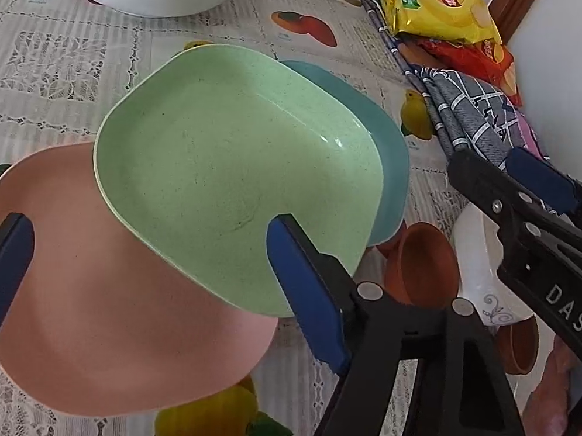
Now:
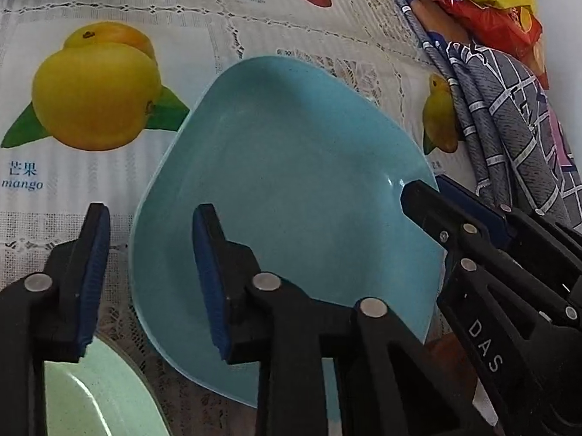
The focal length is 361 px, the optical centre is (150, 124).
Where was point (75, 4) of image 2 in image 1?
[183, 31]
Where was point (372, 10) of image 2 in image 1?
[367, 50]
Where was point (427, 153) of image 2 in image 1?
[402, 135]
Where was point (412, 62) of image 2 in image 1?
[393, 81]
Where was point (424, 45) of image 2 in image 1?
[405, 73]
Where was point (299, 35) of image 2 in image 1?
[313, 60]
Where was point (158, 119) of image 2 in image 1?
hidden
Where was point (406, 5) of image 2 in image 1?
[394, 47]
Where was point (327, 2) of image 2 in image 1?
[334, 44]
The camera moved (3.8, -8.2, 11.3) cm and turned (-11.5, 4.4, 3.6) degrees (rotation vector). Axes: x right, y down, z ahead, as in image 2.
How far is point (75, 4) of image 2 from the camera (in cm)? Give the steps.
Same point in image 1: (183, 31)
Lens distortion: too large to triangulate
Depth by eye ≈ 17.7 cm
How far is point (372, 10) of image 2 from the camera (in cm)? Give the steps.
Same point in image 1: (367, 50)
Lens distortion: too large to triangulate
Depth by eye ≈ 24.4 cm
